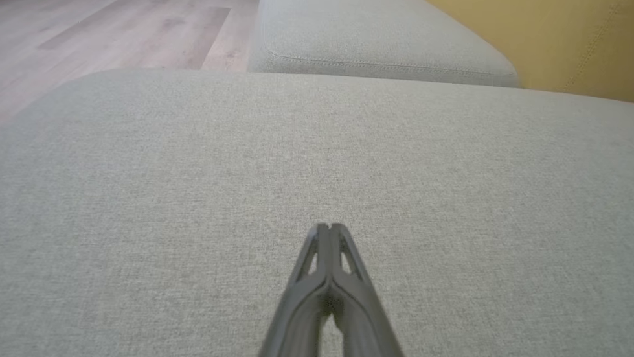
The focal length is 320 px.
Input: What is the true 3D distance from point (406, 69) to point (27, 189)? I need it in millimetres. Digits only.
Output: 574
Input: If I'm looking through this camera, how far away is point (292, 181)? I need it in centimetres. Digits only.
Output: 23.4
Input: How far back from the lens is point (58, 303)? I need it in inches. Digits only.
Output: 6.2
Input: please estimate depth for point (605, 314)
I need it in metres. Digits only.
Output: 0.171
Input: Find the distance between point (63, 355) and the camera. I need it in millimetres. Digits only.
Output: 139
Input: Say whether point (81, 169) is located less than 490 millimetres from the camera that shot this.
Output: Yes
